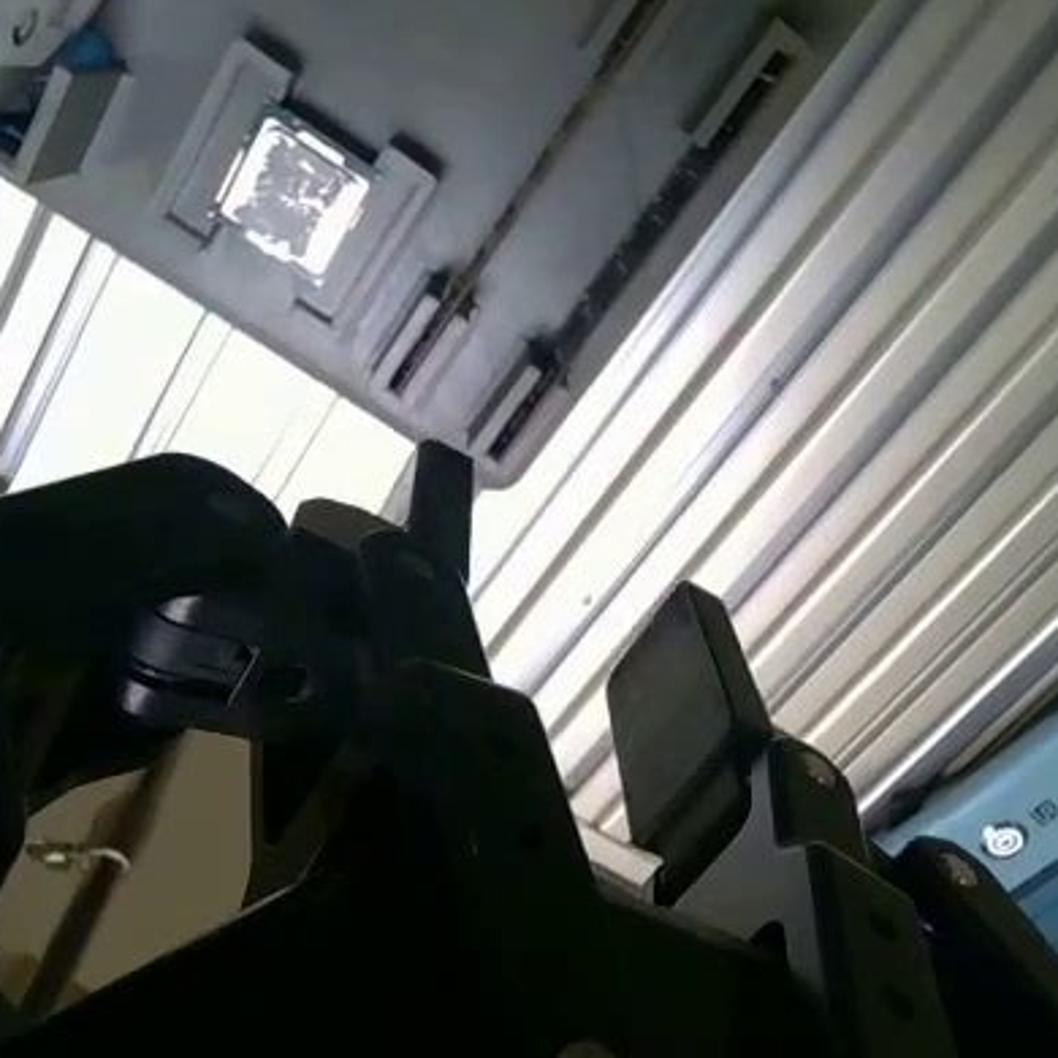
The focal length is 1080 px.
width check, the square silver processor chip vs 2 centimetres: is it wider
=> Yes.
